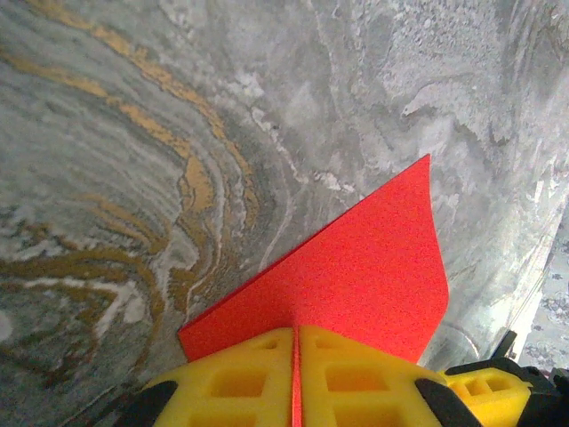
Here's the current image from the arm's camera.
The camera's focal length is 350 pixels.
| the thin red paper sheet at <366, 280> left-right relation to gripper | Right |
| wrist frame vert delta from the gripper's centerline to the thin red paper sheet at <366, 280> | Up: 0.003 m |
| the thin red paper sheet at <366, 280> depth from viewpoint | 0.113 m |
